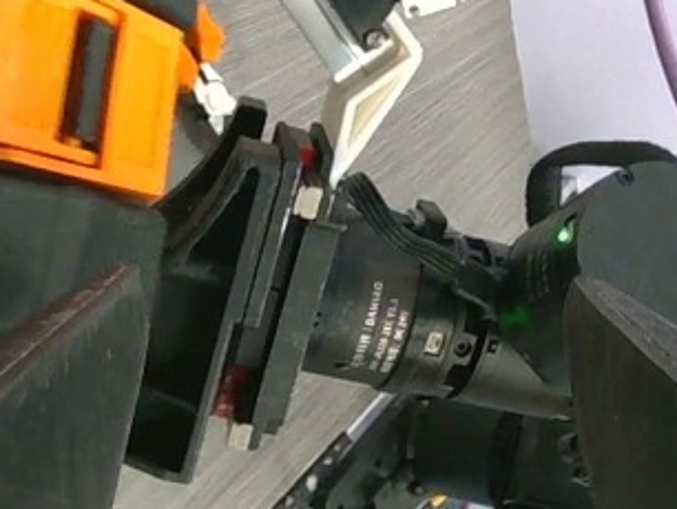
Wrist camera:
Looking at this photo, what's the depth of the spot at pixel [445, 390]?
It's about 29 centimetres away.

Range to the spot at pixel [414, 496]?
About 54 centimetres.

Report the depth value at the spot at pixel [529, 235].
That's 25 centimetres.

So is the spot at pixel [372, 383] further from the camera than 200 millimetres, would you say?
yes

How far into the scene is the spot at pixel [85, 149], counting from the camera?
It's about 16 centimetres away.

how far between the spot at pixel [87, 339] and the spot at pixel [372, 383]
Estimated: 18 centimetres.

